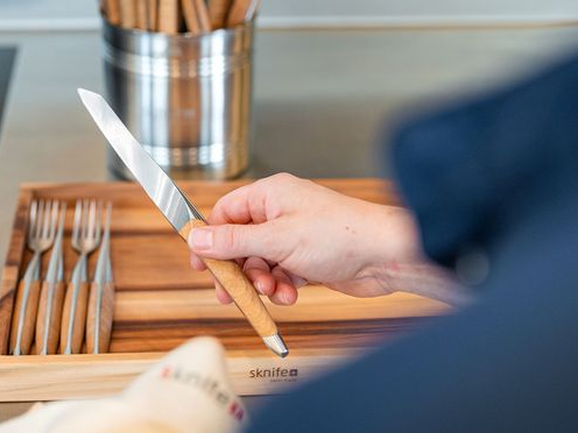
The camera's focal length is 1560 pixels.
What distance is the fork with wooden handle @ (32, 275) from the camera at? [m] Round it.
1.3 m
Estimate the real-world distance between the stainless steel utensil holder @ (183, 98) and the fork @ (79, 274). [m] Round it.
0.2 m
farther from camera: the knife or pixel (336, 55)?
pixel (336, 55)
